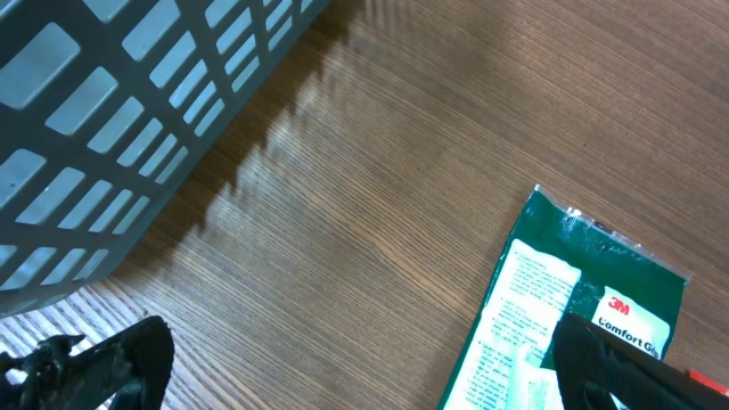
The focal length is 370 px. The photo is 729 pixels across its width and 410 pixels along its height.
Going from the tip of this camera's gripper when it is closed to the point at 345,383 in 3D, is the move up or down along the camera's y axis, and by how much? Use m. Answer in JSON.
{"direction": "down", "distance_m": 0.087}

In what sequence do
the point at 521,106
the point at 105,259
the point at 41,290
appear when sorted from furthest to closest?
the point at 521,106
the point at 105,259
the point at 41,290

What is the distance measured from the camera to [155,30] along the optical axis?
14.4 cm

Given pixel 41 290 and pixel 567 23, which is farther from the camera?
pixel 567 23

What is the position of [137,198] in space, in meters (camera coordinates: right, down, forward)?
(-0.128, -0.004, 0.206)

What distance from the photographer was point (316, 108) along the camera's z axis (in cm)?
29.0

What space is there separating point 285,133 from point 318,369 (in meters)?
0.17

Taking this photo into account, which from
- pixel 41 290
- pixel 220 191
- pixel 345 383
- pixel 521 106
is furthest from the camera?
pixel 521 106

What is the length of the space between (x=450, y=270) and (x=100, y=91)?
228mm

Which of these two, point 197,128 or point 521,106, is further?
point 521,106

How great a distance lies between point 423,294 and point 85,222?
0.20 meters

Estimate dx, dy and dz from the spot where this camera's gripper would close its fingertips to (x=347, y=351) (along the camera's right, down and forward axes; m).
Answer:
(-0.011, 0.067, 0.159)

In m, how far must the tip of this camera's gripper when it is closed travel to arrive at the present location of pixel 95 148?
0.14

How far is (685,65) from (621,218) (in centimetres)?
15.9

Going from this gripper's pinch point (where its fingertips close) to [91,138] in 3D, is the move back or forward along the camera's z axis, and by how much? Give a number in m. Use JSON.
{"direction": "forward", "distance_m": 0.053}

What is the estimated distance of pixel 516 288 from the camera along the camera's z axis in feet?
0.85

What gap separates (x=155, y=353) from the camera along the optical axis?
0.08 metres

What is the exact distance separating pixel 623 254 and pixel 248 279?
0.28 m

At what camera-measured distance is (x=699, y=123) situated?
310 millimetres

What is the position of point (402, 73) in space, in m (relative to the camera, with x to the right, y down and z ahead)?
(0.030, -0.108, 0.301)

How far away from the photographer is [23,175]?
12.9 cm

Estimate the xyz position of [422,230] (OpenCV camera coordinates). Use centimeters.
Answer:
(4.2, 1.8, 27.5)

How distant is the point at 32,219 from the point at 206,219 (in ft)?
0.41

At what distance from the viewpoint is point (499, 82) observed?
1.003 ft

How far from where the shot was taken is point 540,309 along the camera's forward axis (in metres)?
0.26

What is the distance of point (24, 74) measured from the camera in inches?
4.30
